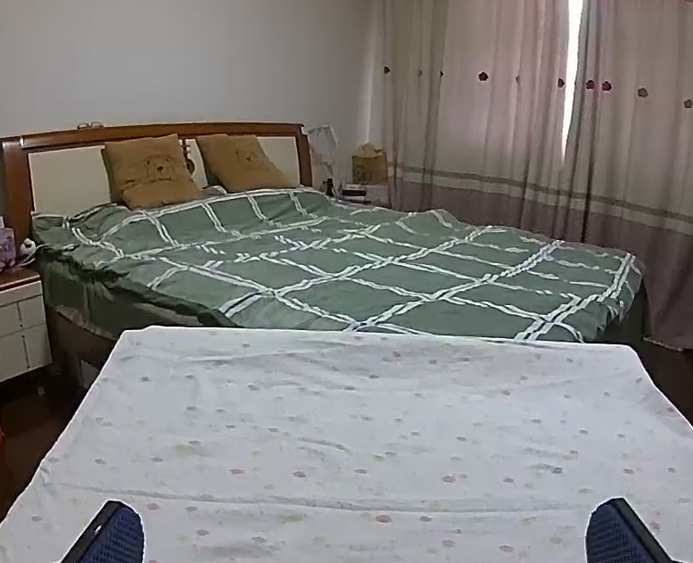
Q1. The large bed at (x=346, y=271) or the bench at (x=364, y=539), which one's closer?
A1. bench

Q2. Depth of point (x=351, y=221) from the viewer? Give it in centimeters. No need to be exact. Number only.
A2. 261

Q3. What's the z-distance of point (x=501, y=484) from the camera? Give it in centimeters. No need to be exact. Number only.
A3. 42

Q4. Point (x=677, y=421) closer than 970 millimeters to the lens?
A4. yep

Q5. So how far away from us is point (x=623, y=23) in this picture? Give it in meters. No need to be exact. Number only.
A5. 2.76

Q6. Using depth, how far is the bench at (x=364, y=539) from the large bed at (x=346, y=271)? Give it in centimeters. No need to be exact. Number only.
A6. 142

